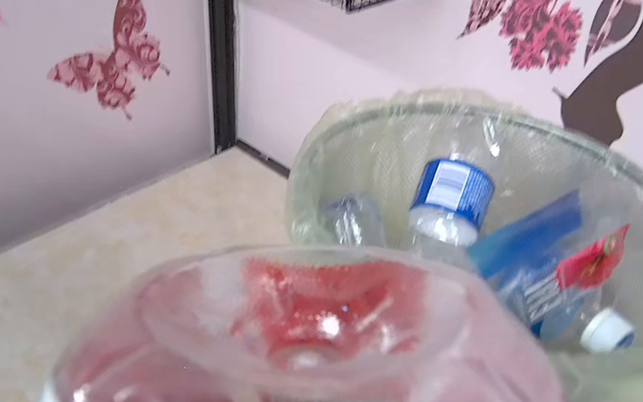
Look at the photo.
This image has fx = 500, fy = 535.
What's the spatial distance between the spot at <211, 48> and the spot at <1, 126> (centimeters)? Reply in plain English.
Going straight from the spot at <211, 48> to the spot at <1, 126> covers 34.1 centimeters.
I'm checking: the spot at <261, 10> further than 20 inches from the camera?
Yes.
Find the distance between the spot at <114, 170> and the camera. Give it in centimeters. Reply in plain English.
Along the camera's viewing axis, the spot at <114, 170> is 81.0 centimeters out.
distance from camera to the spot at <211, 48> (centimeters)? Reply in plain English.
The camera is separated from the spot at <211, 48> by 86.1 centimeters.
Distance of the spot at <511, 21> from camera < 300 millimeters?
No.
